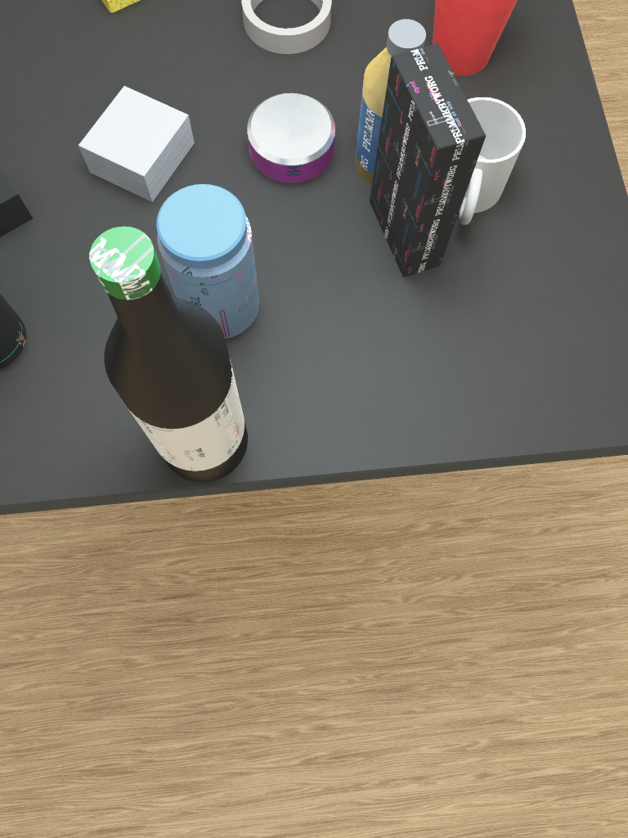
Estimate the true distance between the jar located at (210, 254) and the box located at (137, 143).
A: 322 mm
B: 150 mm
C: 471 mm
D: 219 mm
D
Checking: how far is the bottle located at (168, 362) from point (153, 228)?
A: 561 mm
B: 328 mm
B
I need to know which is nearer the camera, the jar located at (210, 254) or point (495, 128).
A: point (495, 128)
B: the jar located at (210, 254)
B
